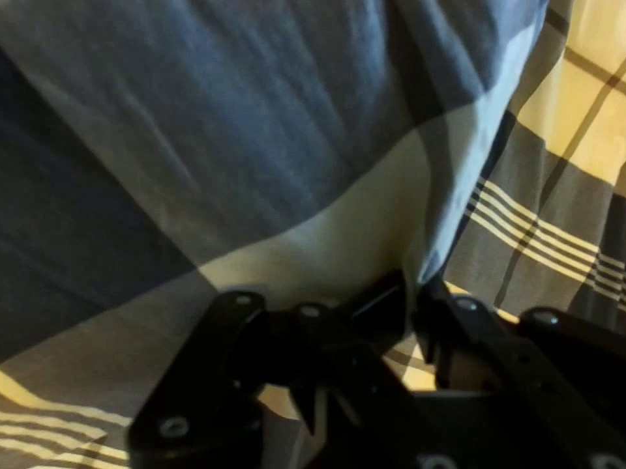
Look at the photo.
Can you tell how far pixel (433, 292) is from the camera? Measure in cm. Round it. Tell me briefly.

The z-distance from the camera to pixel (433, 292) is 14 cm.

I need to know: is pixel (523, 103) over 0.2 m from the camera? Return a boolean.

True

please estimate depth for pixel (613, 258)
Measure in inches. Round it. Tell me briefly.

Along the camera's viewing axis, pixel (613, 258) is 20 in out.

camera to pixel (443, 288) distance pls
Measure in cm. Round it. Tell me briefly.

The camera sees pixel (443, 288) at a depth of 14 cm.

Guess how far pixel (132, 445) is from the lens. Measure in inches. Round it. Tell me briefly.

The camera is separated from pixel (132, 445) by 3 in.

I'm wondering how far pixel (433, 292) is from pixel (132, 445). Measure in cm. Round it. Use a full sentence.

The vector from pixel (132, 445) to pixel (433, 292) has a length of 9 cm.

